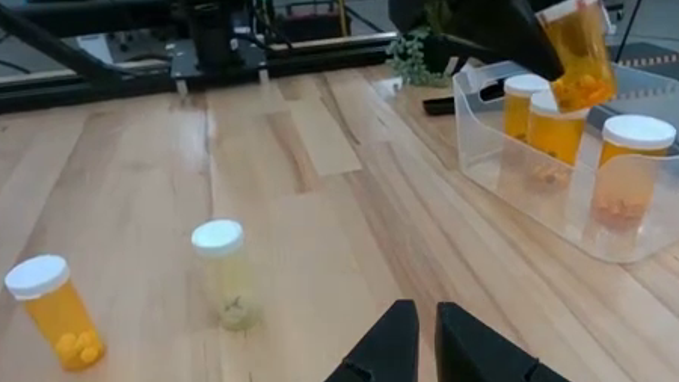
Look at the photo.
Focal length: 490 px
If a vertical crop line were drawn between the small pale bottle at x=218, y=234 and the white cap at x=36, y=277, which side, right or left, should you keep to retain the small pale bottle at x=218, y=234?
Right

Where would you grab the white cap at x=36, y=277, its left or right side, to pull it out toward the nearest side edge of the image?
Left

